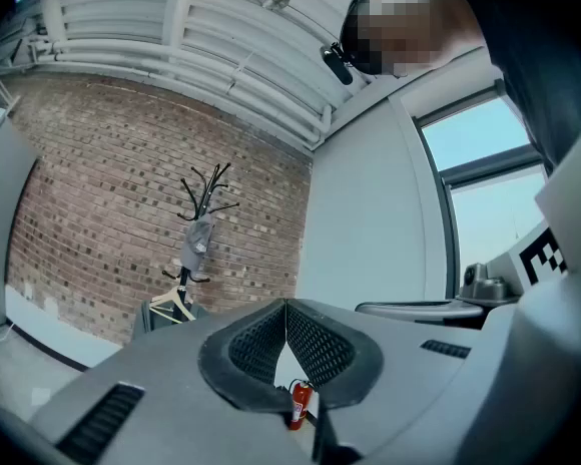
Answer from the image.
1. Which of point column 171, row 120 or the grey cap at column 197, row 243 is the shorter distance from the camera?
the grey cap at column 197, row 243
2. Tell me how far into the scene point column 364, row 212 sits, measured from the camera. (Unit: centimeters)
110.4 centimeters
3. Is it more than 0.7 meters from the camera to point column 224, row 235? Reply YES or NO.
YES
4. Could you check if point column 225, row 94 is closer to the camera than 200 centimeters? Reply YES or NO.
YES
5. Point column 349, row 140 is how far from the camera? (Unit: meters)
1.413 meters
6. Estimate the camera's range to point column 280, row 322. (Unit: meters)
0.100 meters
